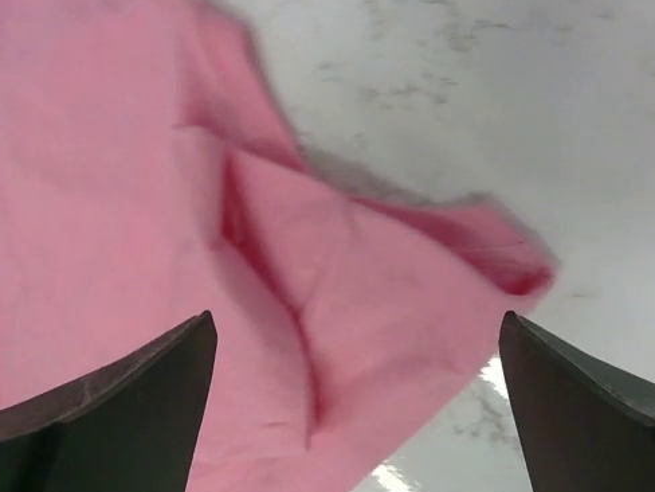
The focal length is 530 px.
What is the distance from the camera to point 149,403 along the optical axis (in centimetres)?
10.6

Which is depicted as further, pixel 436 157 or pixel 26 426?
pixel 436 157

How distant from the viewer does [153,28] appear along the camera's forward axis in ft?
0.845

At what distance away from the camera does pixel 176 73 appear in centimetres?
25.7

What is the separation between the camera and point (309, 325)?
0.837 ft

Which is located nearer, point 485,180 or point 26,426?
point 26,426

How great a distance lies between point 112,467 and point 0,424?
0.020 m

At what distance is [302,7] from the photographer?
0.221 m

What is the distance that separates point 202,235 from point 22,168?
144 mm

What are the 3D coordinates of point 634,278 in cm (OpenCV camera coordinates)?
(11.3, 1.2, 18.5)

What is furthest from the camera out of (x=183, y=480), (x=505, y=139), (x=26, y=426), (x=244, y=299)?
(x=244, y=299)

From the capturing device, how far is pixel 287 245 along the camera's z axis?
0.250 metres

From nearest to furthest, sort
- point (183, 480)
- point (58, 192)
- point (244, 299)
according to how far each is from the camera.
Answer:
point (183, 480) < point (244, 299) < point (58, 192)

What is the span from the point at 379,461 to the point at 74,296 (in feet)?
0.684

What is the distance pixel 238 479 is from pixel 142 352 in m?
0.215

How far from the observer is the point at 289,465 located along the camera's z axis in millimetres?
282

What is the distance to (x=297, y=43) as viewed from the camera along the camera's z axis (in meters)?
0.225

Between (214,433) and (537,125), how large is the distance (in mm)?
225

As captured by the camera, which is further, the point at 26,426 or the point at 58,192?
the point at 58,192

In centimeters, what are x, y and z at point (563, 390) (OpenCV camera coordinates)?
(4.7, 2.9, 10.0)

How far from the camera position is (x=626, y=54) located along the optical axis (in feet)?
0.561

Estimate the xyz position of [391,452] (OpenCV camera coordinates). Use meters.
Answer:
(0.031, 0.100, 0.250)
